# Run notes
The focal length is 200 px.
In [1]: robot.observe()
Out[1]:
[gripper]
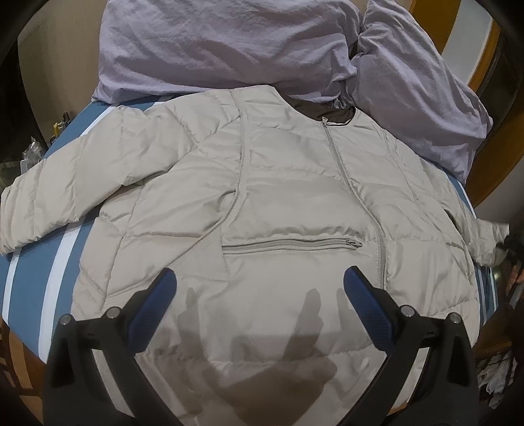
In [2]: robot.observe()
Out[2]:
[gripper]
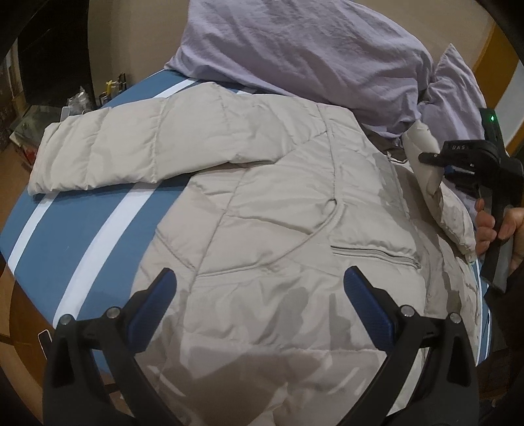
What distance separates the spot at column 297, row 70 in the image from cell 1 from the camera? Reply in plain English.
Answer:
Relative to the camera, the spot at column 297, row 70 in the image from cell 1 sits at a depth of 325 mm.
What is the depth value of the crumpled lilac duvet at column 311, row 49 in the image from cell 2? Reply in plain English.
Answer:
Seen from the camera, the crumpled lilac duvet at column 311, row 49 in the image from cell 2 lies at a depth of 289 mm.
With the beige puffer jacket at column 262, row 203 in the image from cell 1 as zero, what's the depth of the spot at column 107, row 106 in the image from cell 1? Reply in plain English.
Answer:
Taking the beige puffer jacket at column 262, row 203 in the image from cell 1 as the reference, the spot at column 107, row 106 in the image from cell 1 is farther away by 128 mm.
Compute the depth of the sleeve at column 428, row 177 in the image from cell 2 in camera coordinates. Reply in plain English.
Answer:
The sleeve at column 428, row 177 in the image from cell 2 is at a depth of 197 mm.
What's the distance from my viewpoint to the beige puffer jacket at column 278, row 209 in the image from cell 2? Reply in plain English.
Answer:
The beige puffer jacket at column 278, row 209 in the image from cell 2 sits 186 mm from the camera.
